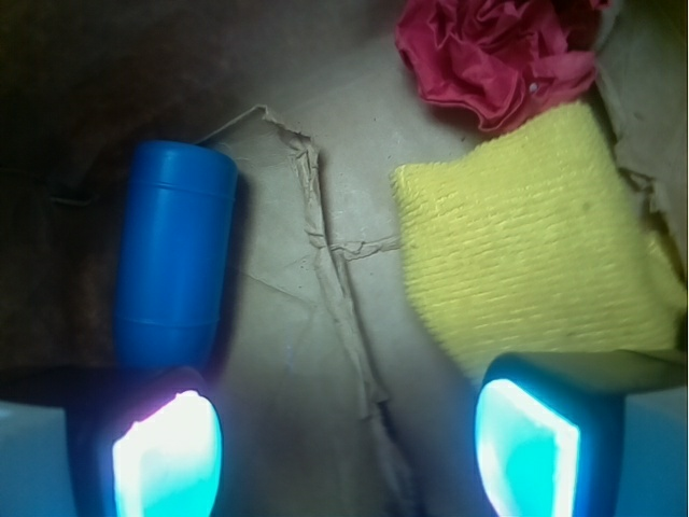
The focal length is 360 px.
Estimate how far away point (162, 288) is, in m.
0.117
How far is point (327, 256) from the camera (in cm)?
13.4
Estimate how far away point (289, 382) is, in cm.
13.4
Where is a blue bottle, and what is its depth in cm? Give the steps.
Pixel: (183, 183)
Opposite edges: (121, 251), (226, 264)
Span in the image = √((226 - 121)² + (264 - 251)²) = 106 px
Physical span ≈ 3.6 cm
Distance from the camera = focal length · physical span / span in the image = 360 · 3.6 / 106 = 12.2 cm
